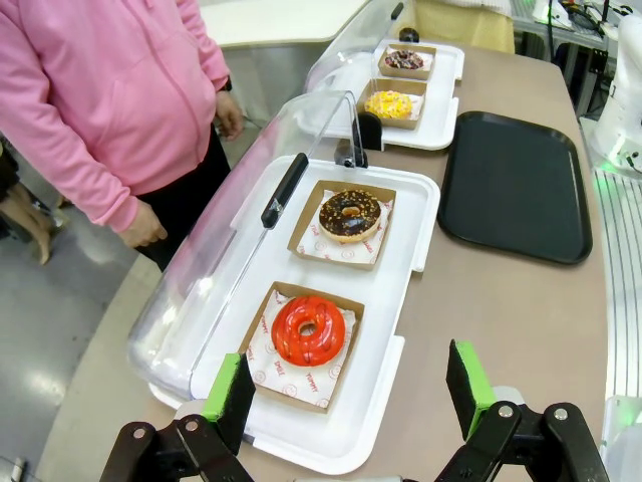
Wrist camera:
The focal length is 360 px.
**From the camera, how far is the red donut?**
That's 44.8 centimetres.

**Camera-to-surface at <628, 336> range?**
Maybe 49.6 centimetres.

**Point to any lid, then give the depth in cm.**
<242, 252>, 33.5 centimetres

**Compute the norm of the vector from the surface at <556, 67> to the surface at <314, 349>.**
Somewhere around 101.0 centimetres.

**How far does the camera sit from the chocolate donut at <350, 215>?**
It's about 54.1 centimetres away.

